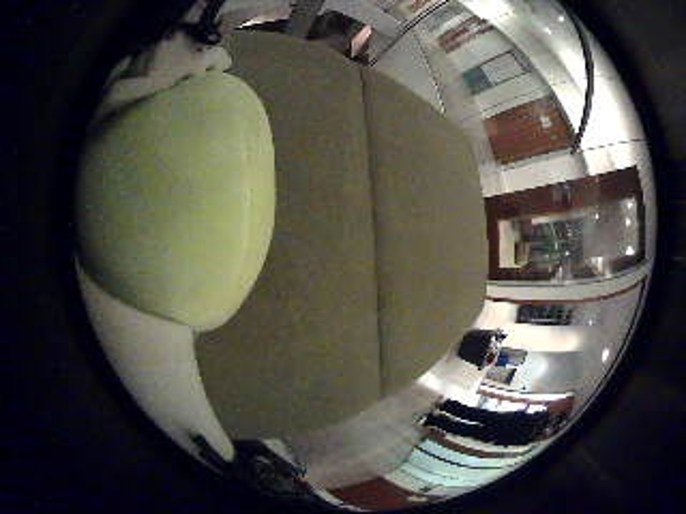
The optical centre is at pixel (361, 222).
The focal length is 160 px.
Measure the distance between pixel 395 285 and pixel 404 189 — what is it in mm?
163

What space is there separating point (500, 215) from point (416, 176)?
148.1cm

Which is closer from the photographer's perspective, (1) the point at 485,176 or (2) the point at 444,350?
(2) the point at 444,350

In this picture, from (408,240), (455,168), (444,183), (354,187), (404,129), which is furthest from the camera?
(455,168)

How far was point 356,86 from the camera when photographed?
0.246 m

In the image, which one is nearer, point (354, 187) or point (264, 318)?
point (264, 318)

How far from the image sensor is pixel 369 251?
8.73 inches

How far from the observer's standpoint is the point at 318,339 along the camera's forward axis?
165mm

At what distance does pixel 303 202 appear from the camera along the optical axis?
178 millimetres

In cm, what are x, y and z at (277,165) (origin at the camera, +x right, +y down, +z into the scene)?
(-9.6, -6.0, 16.4)

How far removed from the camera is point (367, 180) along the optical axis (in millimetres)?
233

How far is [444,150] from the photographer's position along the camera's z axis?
394mm

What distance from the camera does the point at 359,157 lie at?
0.229 metres

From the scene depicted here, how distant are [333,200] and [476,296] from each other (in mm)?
583

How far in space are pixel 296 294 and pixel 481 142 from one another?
7.840 ft

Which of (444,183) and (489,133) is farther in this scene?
(489,133)

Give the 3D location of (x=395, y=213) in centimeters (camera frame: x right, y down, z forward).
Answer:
(5.4, -0.9, 25.6)

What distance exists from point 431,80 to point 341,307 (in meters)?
2.867

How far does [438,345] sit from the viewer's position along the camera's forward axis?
1.002 feet

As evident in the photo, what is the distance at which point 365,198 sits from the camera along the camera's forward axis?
22.7 centimetres

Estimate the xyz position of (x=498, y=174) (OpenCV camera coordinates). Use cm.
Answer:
(178.3, -58.0, 164.4)

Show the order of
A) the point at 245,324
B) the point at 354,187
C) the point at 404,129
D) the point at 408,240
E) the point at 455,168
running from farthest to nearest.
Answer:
the point at 455,168
the point at 404,129
the point at 408,240
the point at 354,187
the point at 245,324

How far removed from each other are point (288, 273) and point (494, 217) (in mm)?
1712
